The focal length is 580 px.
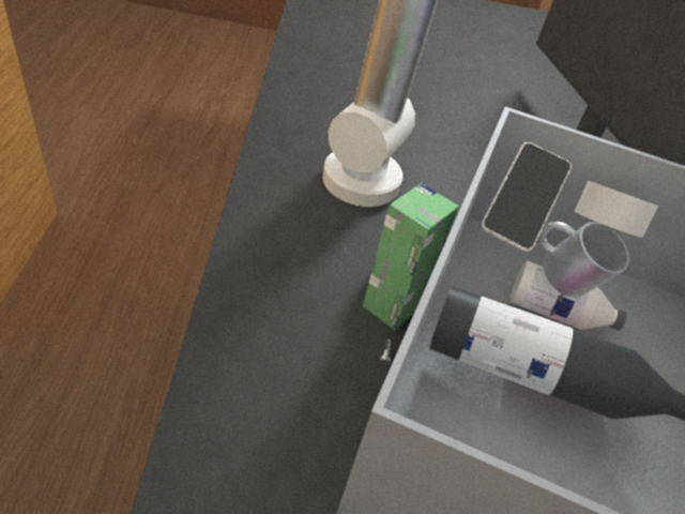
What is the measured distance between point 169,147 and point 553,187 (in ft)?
5.829

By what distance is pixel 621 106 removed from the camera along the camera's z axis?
1.110 metres

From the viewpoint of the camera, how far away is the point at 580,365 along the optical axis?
68.0cm

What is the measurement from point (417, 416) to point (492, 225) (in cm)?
28.1

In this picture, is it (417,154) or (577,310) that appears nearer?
(577,310)

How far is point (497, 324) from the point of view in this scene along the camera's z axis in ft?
2.322

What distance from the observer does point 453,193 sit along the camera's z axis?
1099 mm

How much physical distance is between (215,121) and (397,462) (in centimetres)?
215.8

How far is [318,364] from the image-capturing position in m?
0.777

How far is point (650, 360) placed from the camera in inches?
34.07

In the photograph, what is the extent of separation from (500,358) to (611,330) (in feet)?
0.971

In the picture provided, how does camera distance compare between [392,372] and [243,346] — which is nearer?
[392,372]

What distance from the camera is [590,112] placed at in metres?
1.217

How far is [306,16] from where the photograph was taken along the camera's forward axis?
62.24 inches

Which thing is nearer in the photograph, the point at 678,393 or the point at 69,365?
the point at 678,393

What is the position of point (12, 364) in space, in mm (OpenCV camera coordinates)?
(-858, 280, 1512)

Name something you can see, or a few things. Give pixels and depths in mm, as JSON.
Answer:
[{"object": "bottle", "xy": [552, 359], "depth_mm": 687}, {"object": "phone", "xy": [527, 196], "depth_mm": 829}, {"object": "box", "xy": [408, 253], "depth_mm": 745}, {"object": "monitor", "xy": [623, 69], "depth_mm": 1103}]

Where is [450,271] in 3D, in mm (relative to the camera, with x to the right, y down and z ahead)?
(174, 23, 939)
